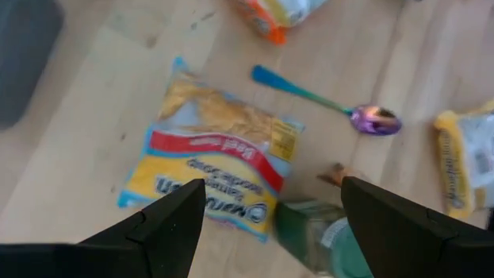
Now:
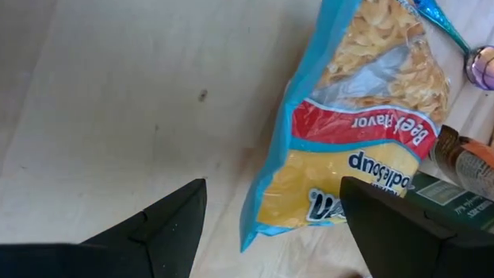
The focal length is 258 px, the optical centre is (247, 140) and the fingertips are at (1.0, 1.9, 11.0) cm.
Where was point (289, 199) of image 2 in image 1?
[143, 180]
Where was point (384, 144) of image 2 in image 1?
[215, 155]
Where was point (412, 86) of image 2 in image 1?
[217, 119]
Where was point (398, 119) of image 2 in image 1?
[224, 140]
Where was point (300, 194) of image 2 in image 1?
[150, 178]
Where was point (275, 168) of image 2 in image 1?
[137, 164]
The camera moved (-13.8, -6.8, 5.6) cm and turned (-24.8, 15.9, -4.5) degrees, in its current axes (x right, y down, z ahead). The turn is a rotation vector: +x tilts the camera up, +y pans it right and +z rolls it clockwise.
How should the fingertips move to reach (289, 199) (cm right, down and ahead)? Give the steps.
In image 1: (143, 180)
Lens distortion: small
Corrected for the turn = (143, 180) rotated by (24.8, -15.9, 4.5) degrees = (41, 49)
Shift in x = 41 − 289 = -248 px
Pixels from centre = 41 − 247 = -206 px
Depth = (focal length × move right − pixels from centre × move ahead) ÷ shift = (258 × (-13.8) − (-206) × 5.6) ÷ (-248) = (-3560.4 − (-1153.6)) ÷ (-248) = -2406.8 ÷ (-248) = 9.7 cm
Right of the camera = (x − centre x) × depth ÷ focal length = (289 − 247) × 9.7 ÷ 258 = 1.6 cm
Down from the camera = (y − centre y) × depth ÷ focal length = (199 − 140) × 9.7 ÷ 258 = 2.2 cm
Offset = (right, down, depth) − fingertips = (1.6, 2.2, 9.7) − (1.0, 1.9, 11.0) = (0.6, 0.3, -1.3) cm
Between the fingers? yes
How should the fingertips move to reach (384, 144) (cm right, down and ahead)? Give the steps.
In image 1: (215, 155)
Lens distortion: small
Corrected for the turn = (215, 155) rotated by (24.8, -15.9, 4.5) degrees = (134, 28)
Shift in x = 134 − 384 = -250 px
Pixels from centre = 134 − 247 = -113 px
Depth = (focal length × move right − pixels from centre × move ahead) ÷ shift = (258 × (-13.8) − (-113) × 5.6) ÷ (-250) = (-3560.4 − (-632.8)) ÷ (-250) = -2927.6 ÷ (-250) = 11.7 cm
Right of the camera = (x − centre x) × depth ÷ focal length = (384 − 247) × 11.7 ÷ 258 = 6.2 cm
Down from the camera = (y − centre y) × depth ÷ focal length = (144 − 140) × 11.7 ÷ 258 = 0.2 cm
Offset = (right, down, depth) − fingertips = (6.2, 0.2, 11.7) − (1.0, 1.9, 11.0) = (5.2, -1.7, 0.7) cm
Between the fingers? no
